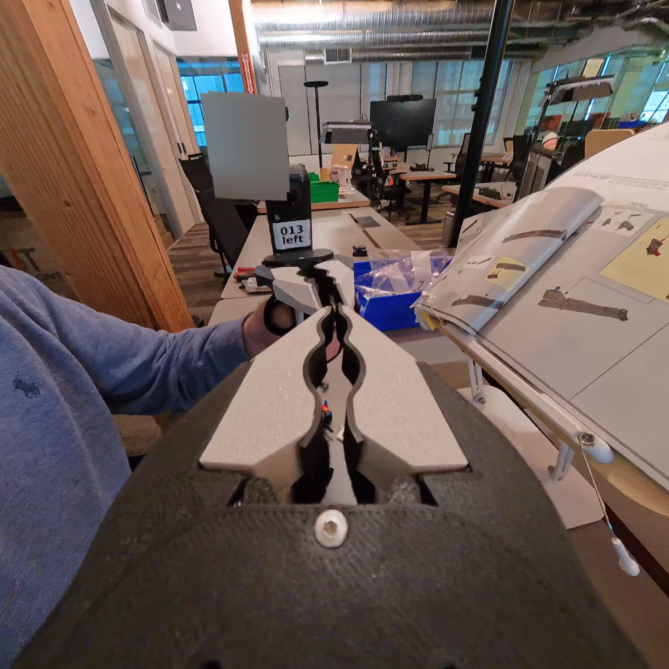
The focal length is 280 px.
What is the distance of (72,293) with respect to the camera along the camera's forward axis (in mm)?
2311

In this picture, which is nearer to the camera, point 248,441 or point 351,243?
point 248,441

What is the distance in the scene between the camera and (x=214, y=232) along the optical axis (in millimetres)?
1067

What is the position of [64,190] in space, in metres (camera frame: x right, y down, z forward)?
(-0.548, -0.292, 0.570)

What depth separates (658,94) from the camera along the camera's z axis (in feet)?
15.699

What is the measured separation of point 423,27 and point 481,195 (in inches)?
192.82

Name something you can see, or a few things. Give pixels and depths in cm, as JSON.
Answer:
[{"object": "blue bin", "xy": [383, 304], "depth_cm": 61.3}]

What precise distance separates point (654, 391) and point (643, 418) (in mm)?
24

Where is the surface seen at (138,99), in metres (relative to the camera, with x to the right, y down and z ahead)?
(-2.400, -2.878, 3.437)

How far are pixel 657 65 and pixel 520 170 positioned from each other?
3.001m

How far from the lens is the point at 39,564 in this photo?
24.6 cm

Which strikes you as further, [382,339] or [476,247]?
[476,247]

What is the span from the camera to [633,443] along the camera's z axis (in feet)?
0.716

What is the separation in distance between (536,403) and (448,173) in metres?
4.702

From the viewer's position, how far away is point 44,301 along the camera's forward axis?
1.102ft

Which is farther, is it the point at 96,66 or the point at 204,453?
the point at 96,66

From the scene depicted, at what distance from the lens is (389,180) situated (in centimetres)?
467.6

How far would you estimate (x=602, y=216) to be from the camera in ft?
0.973
